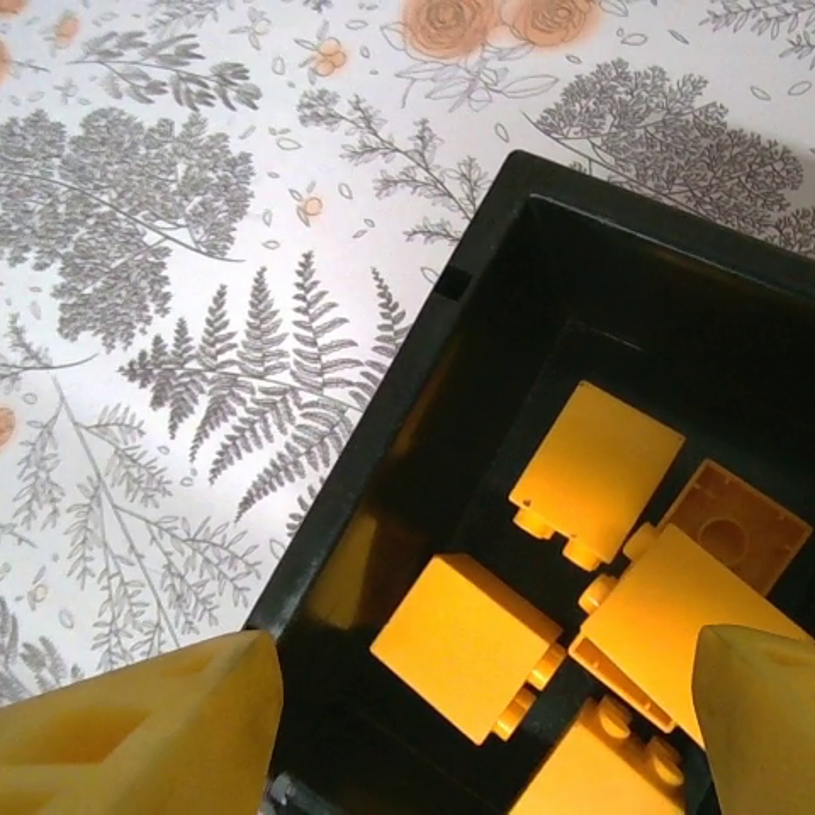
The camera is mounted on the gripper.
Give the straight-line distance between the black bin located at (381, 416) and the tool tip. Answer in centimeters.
6.5 cm
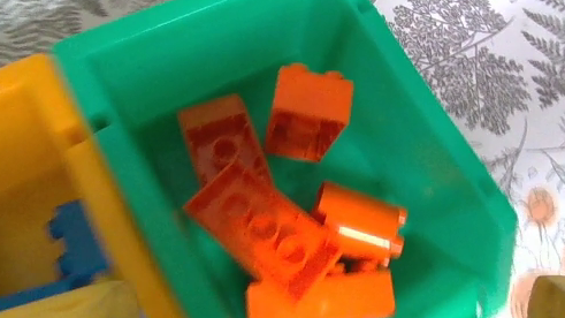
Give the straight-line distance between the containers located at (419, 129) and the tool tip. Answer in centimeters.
10.6 cm
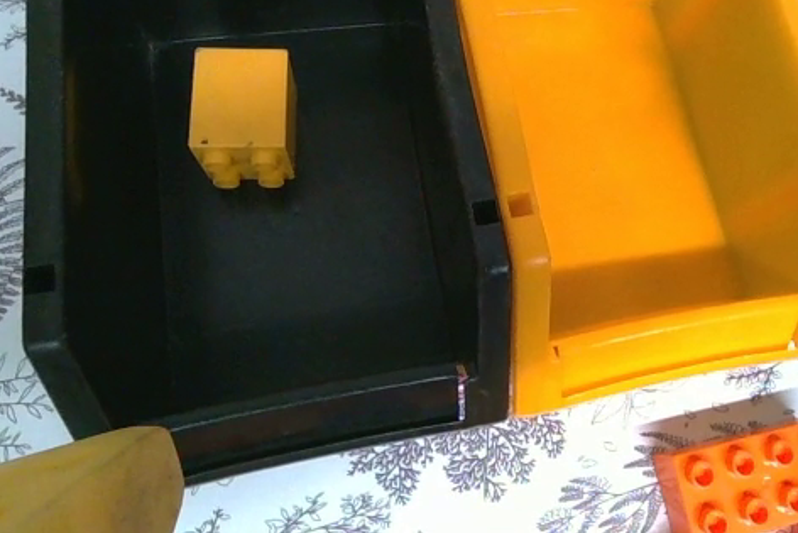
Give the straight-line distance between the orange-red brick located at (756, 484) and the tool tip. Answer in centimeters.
17.5 cm
